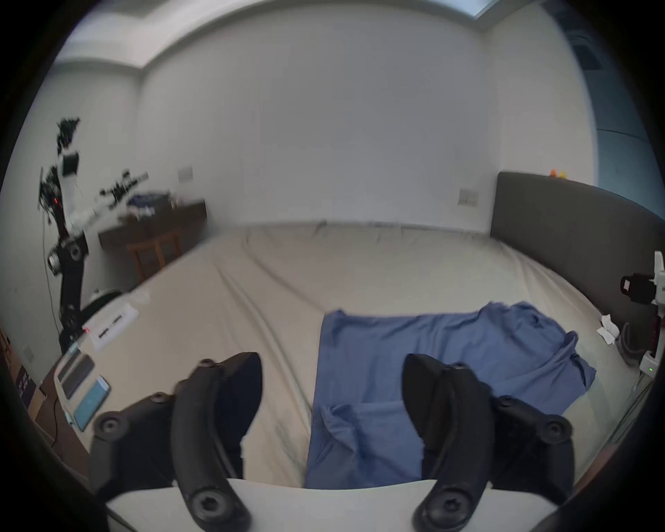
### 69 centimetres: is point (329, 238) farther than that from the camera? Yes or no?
Yes.

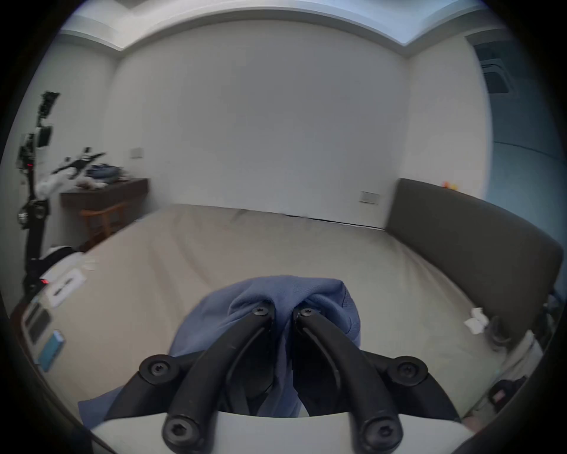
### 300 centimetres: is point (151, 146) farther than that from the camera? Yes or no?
No.

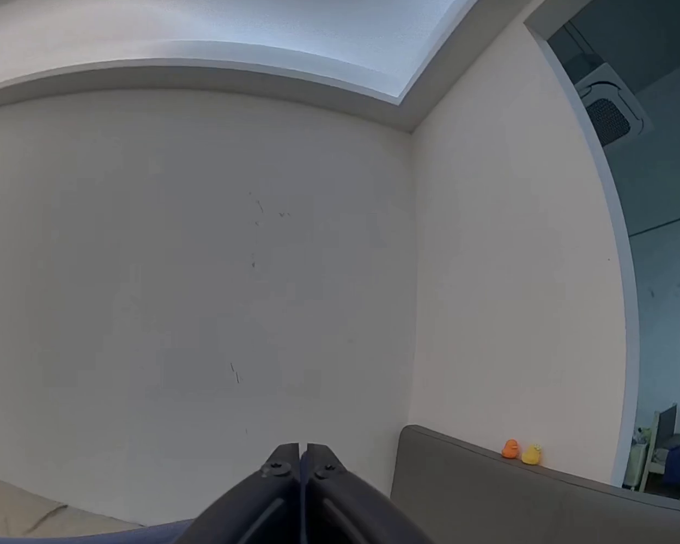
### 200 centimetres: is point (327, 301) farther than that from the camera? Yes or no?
No.

